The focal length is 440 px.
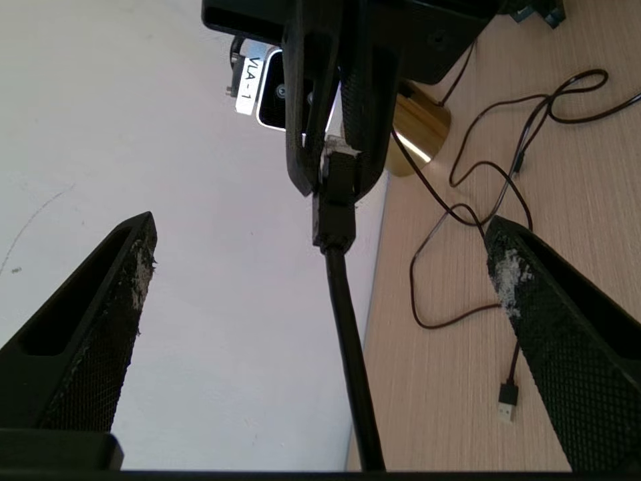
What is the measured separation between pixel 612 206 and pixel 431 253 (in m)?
0.192

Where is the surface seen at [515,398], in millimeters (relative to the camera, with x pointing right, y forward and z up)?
(155, 359, -126)

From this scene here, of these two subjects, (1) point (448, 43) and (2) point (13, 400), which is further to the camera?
(1) point (448, 43)

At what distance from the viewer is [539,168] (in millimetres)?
455

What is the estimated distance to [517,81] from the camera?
1.785 feet

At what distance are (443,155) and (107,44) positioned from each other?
0.429 m

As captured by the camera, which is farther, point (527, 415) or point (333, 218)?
point (527, 415)

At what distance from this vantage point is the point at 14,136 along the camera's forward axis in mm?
368

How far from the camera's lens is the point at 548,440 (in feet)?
1.077

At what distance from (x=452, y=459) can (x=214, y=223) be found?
0.319 metres

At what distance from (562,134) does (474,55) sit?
25.4 centimetres

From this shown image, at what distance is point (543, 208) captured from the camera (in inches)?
16.87

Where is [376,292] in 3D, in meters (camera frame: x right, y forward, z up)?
(0.072, 0.577, -0.068)

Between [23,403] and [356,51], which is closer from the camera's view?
[23,403]

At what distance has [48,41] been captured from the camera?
1.368 ft

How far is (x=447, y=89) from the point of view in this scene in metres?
0.665

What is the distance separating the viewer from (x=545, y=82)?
1.656 feet
